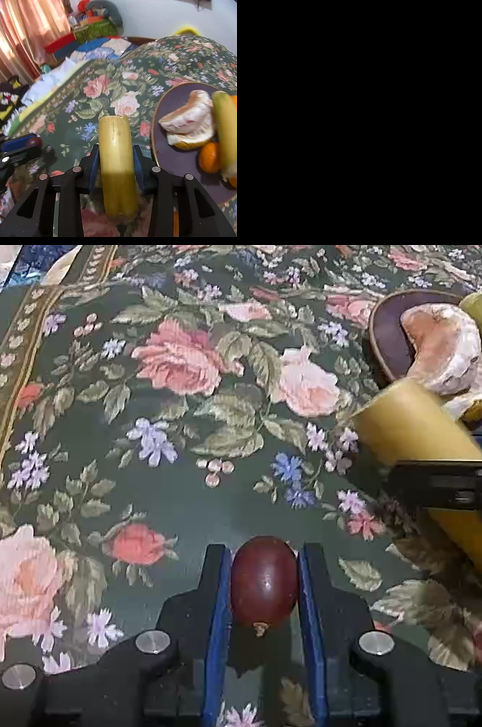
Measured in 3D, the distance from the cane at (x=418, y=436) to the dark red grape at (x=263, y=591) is 11 centimetres.
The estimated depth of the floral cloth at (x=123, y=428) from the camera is 20 centimetres.
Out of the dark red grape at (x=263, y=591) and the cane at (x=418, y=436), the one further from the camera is the cane.
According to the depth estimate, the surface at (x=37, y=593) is 15 centimetres from the camera.
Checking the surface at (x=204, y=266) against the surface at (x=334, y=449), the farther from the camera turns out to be the surface at (x=204, y=266).
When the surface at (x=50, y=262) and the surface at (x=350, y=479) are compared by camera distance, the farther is the surface at (x=50, y=262).
